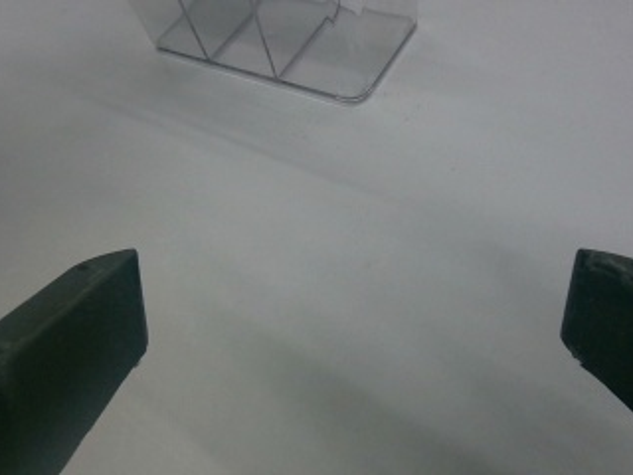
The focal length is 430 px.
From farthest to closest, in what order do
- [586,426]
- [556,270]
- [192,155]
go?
[192,155]
[556,270]
[586,426]

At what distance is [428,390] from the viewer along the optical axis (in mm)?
119

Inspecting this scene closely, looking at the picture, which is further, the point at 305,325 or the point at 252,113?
the point at 252,113

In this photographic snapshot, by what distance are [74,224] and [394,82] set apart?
146 mm

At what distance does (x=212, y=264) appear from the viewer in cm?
15.3

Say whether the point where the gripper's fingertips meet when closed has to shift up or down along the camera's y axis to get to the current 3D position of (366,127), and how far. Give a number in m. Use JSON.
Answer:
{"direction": "up", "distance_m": 0.052}

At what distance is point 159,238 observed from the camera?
0.163 metres

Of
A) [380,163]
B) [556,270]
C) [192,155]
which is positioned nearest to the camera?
[556,270]

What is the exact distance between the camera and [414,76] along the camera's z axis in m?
0.181

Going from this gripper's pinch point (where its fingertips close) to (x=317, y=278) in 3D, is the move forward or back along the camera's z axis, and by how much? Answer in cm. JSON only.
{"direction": "forward", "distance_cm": 3.0}

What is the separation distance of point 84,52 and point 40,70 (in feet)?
0.087

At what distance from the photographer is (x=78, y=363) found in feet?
0.216

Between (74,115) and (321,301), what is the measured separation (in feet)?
0.540

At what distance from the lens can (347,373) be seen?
0.125 m

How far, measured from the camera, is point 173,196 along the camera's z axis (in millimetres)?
172

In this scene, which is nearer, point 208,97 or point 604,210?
point 604,210

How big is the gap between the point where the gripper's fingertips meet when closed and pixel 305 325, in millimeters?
31

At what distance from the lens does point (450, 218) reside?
144 mm

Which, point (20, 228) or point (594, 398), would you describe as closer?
point (594, 398)

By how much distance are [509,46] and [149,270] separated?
0.171m

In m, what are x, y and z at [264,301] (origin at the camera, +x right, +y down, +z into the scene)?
(-0.017, 0.021, 0.142)

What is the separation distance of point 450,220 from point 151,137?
0.135 metres

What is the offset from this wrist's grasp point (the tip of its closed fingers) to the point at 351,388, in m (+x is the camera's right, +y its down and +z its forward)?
(0.002, 0.035, 0.010)

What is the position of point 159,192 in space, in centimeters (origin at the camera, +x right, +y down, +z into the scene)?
(-6.4, -1.8, 17.5)

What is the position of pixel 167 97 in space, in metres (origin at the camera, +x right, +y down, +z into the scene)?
(-0.072, -0.067, 0.205)

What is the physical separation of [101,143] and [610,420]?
0.215 meters

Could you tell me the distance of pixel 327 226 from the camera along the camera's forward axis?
15.1 cm
